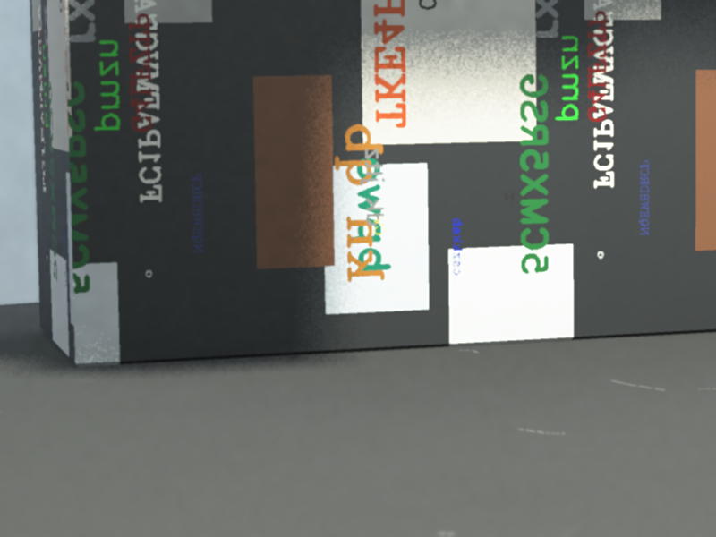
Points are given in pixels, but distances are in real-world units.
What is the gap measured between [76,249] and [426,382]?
0.076m

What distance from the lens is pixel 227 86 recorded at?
382 millimetres

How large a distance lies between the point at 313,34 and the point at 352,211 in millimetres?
37

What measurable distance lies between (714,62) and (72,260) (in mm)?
142

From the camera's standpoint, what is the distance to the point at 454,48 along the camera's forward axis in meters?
0.394

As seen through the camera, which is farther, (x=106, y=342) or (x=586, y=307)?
(x=586, y=307)

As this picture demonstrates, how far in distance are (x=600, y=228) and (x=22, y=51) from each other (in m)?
2.587

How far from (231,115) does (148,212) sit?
1.00 inches

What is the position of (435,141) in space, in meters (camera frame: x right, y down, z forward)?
(0.016, -0.026, 0.394)

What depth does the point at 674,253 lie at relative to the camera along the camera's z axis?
1.349 feet

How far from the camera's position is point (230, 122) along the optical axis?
0.383m

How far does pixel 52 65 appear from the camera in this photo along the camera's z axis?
39.5 centimetres

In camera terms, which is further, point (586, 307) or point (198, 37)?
point (586, 307)

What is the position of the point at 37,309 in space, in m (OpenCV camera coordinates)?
(-0.080, 0.010, 0.479)

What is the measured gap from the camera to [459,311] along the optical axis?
0.399 metres

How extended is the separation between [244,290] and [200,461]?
0.106 metres

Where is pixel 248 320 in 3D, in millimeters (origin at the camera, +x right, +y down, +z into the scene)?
(-22, 11, 387)

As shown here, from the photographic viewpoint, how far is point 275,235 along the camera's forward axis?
1.270 ft

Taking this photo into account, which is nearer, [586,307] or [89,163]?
[89,163]

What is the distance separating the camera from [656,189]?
0.409 metres

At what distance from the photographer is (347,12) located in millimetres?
387
